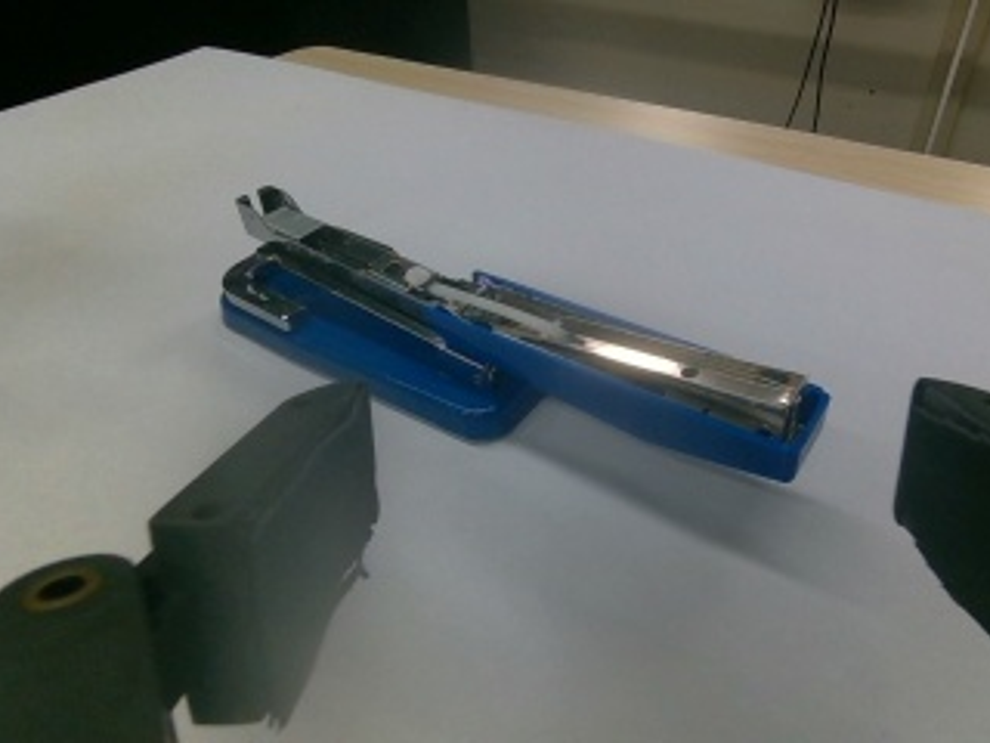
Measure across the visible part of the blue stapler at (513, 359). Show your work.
Actual span ≈ 4.6 cm
Edge pixels: (485, 438), (537, 292)
Apparent span = √((537 − 485)² + (438 − 292)²) = 155 px
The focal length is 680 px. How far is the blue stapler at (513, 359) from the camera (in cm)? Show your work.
Distance = focal length × actual span / apparent span = 680 × 4.6 / 155 = 20.2 cm
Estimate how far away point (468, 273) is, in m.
0.269
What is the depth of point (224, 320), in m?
0.249
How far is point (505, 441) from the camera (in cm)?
20.1
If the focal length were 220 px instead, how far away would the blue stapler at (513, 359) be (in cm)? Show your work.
Distance = focal length × actual span / apparent span = 220 × 4.6 / 155 = 6.5 cm
